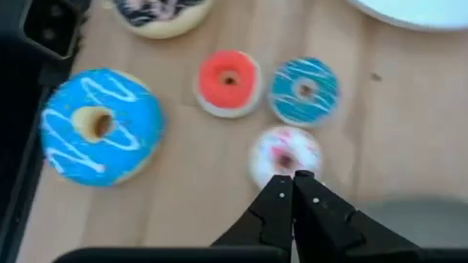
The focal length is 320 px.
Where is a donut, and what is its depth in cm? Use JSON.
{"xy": [102, 114], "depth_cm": 21.8}
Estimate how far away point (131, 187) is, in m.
0.225
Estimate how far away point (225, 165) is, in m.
0.223
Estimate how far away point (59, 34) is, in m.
0.225
